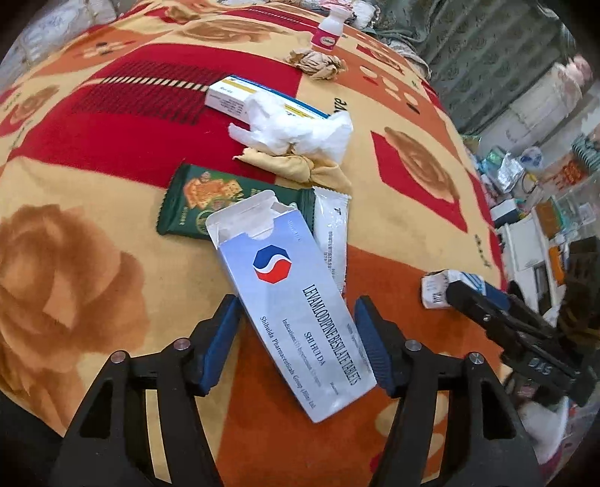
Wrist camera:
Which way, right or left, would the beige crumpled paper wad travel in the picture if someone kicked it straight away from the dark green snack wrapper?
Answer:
Right
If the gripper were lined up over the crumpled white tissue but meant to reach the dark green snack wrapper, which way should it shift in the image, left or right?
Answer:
Left
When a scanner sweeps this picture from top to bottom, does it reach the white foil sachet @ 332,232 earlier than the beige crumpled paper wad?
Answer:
No
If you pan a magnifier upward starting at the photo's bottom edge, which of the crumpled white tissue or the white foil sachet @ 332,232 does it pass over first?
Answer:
The white foil sachet
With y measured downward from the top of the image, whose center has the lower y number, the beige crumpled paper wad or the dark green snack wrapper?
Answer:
The beige crumpled paper wad
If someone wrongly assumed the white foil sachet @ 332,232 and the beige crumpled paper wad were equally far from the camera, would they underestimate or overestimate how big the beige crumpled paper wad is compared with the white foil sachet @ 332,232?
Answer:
Underestimate
